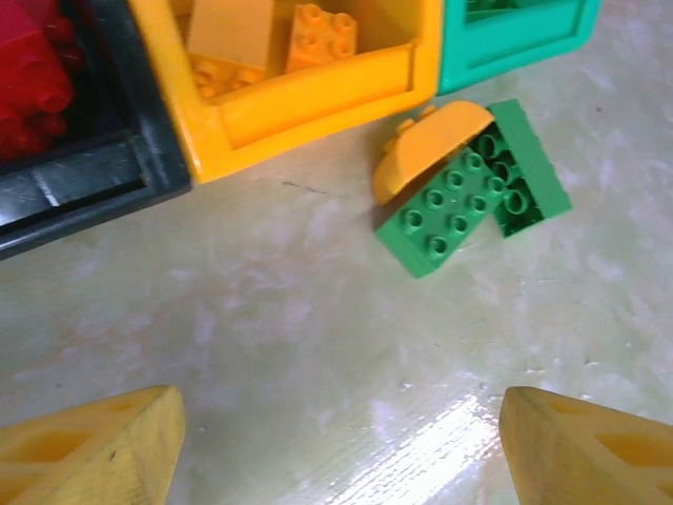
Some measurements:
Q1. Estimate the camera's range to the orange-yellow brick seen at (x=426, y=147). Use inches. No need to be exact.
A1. Estimated at 7 inches.

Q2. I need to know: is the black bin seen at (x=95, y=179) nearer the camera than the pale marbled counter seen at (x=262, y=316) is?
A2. Yes

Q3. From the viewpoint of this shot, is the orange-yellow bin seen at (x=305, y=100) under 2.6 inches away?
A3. No

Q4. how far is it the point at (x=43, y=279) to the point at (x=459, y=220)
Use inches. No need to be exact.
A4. Close to 7 inches.

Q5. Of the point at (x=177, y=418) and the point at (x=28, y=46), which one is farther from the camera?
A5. The point at (x=28, y=46) is more distant.

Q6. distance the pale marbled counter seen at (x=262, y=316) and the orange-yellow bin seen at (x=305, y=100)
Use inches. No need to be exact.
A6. ~4 inches

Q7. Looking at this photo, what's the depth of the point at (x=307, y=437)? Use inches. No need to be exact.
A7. That's 7 inches.

